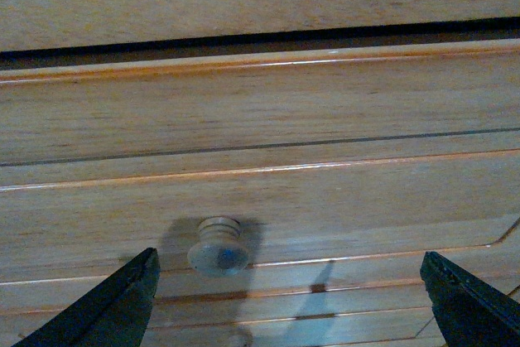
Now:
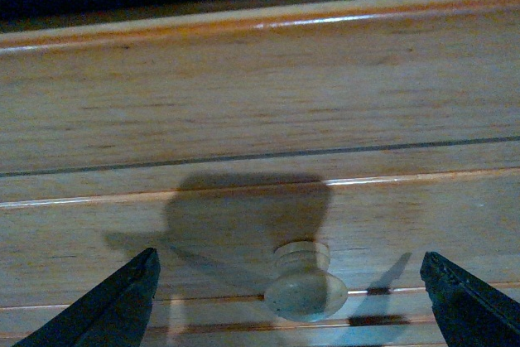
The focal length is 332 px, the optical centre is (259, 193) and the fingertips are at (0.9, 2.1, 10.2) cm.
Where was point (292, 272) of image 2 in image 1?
[206, 238]
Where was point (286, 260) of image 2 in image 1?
[206, 230]
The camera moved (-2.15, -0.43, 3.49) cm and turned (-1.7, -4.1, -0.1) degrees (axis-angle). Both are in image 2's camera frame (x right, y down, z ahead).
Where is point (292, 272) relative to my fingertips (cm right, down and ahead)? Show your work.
In image 1: (206, 238)
Lens distortion: small
With the camera's turn undone = (206, 238) rotated by (1.7, 4.1, 0.1) degrees = (230, 228)
Disparity in x = 230 - 292 = -62 px
Pixels from centre = 230 - 259 = -29 px
Depth = (focal length · move right - pixels from centre · move ahead) / disparity = (332 · (-2.15) - (-29) · 3.49) / (-62) = (-713.8 - (-101.21)) / (-62) = -612.59 / (-62) = 9.9 cm
Right of the camera = (x - centre x) · depth / focal length = (292 - 259) · 9.9 / 332 = 1.0 cm
Down from the camera = (y - centre y) · depth / focal length = (272 - 193) · 9.9 / 332 = 2.4 cm
Offset = (right, down, depth) - fingertips = (1.0, 2.4, 9.9) - (0.9, 2.1, 10.2) = (0.1, 0.3, -0.3) cm
Would the fingertips close on that exact spot? yes
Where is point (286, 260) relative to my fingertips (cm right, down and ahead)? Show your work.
In image 1: (206, 230)
Lens distortion: small
With the camera's turn undone = (206, 230) rotated by (1.7, 4.1, 0.1) degrees = (230, 220)
Disparity in x = 230 - 286 = -56 px
Pixels from centre = 230 - 259 = -29 px
Depth = (focal length · move right - pixels from centre · move ahead) / disparity = (332 · (-2.15) - (-29) · 3.49) / (-56) = (-713.8 - (-101.21)) / (-56) = -612.59 / (-56) = 10.9 cm
Right of the camera = (x - centre x) · depth / focal length = (286 - 259) · 10.9 / 332 = 0.9 cm
Down from the camera = (y - centre y) · depth / focal length = (260 - 193) · 10.9 / 332 = 2.2 cm
Offset = (right, down, depth) - fingertips = (0.9, 2.2, 10.9) - (0.9, 2.1, 10.2) = (0.0, 0.1, 0.7) cm
Would the fingertips close on that exact spot? maybe
